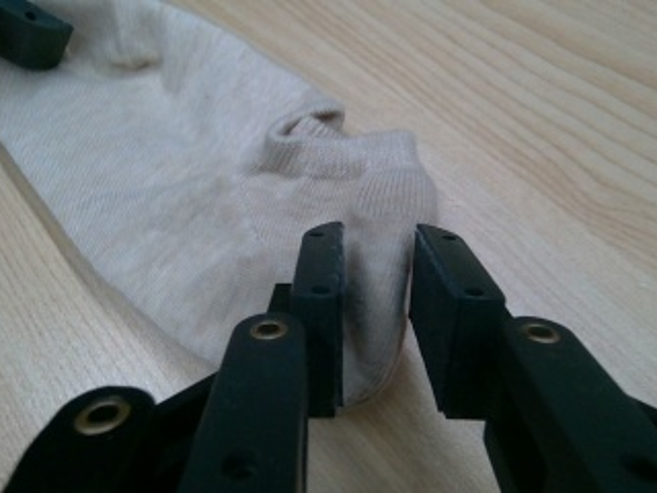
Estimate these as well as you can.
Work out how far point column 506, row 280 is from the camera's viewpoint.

From where the picture was taken, point column 506, row 280 is about 12.5 cm away.

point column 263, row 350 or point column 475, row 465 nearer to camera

The nearer to the camera, of point column 263, row 350 and point column 475, row 465, is point column 263, row 350.

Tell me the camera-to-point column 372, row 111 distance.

The z-distance from the camera to point column 372, row 111 is 15.9 cm.

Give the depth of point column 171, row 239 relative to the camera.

Measured from the camera, point column 171, row 239 is 11.6 cm away.

